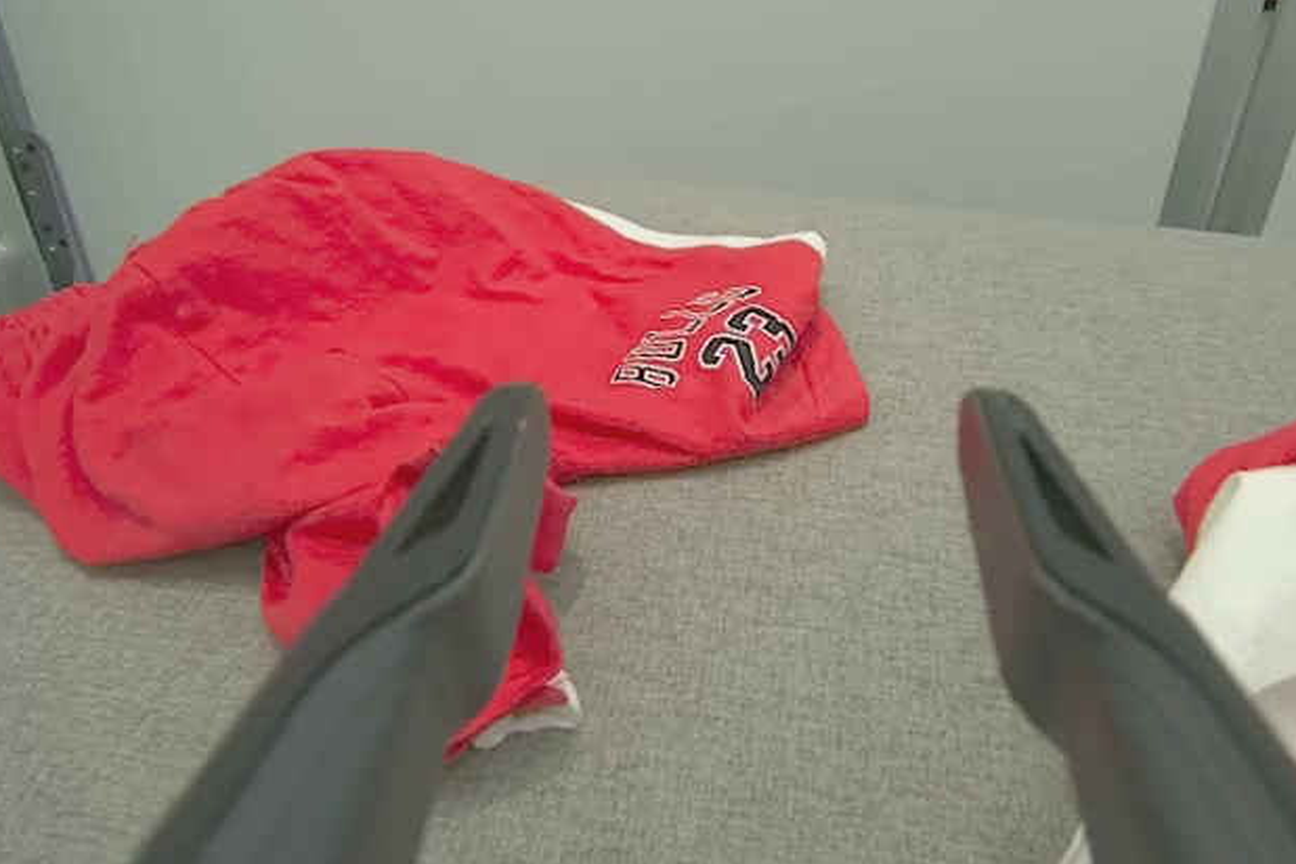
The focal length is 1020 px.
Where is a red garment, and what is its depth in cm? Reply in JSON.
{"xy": [221, 401], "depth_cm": 28.5}
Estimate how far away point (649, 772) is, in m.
0.22
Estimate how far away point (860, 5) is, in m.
0.72
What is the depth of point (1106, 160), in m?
0.74
